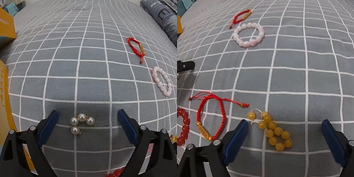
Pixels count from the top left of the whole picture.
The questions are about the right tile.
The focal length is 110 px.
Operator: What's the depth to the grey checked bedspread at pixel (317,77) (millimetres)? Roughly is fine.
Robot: about 129 mm
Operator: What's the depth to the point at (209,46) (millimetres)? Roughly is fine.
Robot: about 203 mm
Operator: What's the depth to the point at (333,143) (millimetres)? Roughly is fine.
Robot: about 68 mm
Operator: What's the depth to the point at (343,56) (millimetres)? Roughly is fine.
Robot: about 133 mm
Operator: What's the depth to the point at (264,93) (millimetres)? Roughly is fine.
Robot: about 135 mm
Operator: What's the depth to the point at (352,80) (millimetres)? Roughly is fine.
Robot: about 115 mm
